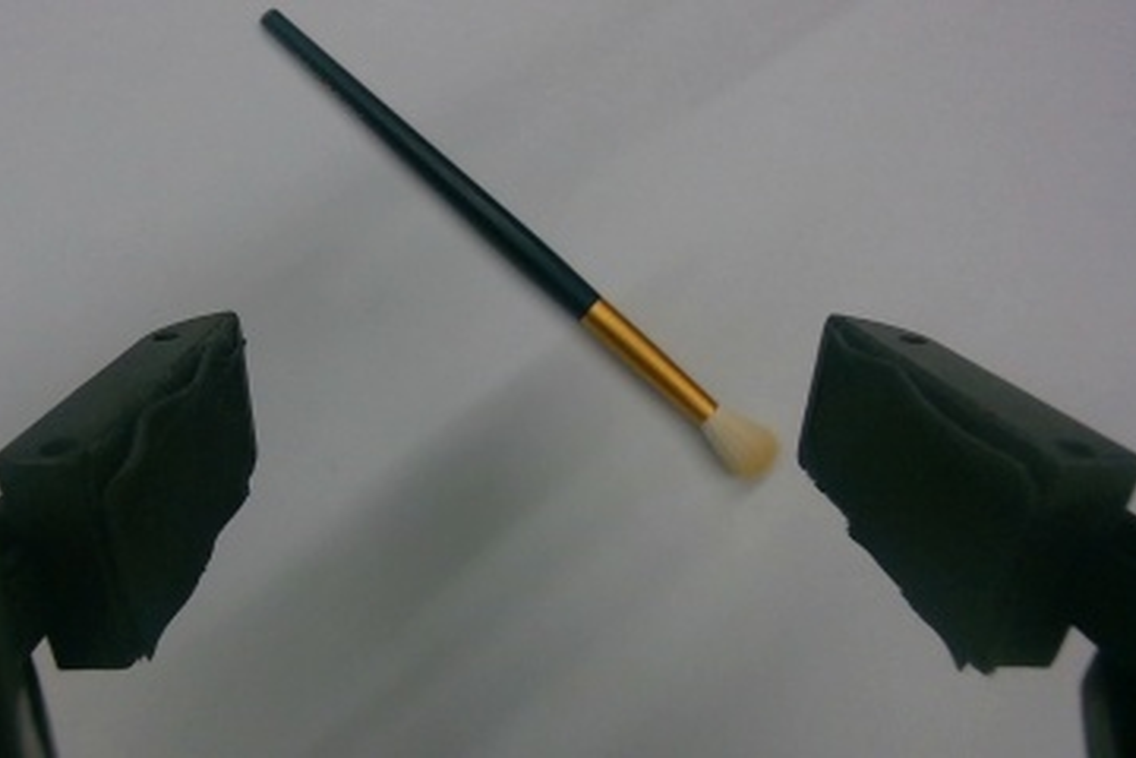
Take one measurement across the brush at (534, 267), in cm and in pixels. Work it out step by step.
Real size ≈ 12.7 cm
Endpoints: (350, 109), (767, 467)
Size in pixels = √((767 − 350)² + (467 − 109)²) = 550 px
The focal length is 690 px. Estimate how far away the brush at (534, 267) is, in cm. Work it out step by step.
Distance from the camera = focal length × real size / size in pixels = 690 × 12.7 / 550 = 15.9 cm
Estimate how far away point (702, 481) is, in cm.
15.3
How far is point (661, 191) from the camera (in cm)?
16.4
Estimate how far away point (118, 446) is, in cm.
6.9
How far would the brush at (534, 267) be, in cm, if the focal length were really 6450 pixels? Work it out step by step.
Distance from the camera = focal length × real size / size in pixels = 6450 × 12.7 / 550 = 148.9 cm
